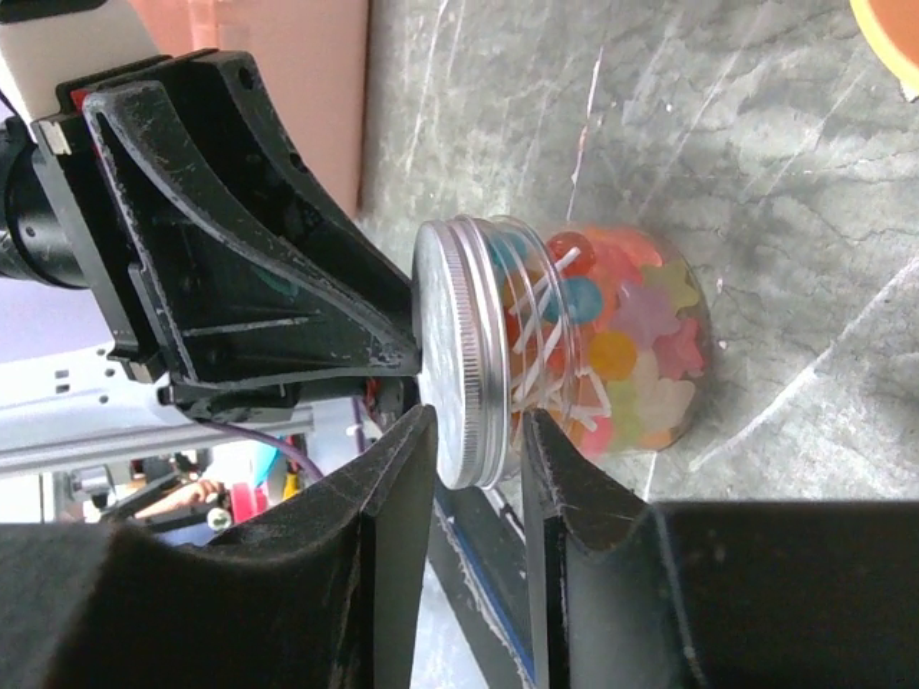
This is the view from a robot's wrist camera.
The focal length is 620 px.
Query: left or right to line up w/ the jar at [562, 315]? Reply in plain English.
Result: My answer: right.
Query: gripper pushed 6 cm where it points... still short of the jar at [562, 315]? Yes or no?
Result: no
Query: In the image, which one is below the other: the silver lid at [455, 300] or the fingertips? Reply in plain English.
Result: The fingertips appear below the silver lid at [455, 300] in the image.
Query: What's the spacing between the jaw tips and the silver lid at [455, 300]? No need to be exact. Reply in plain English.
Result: My estimate: 3 cm.
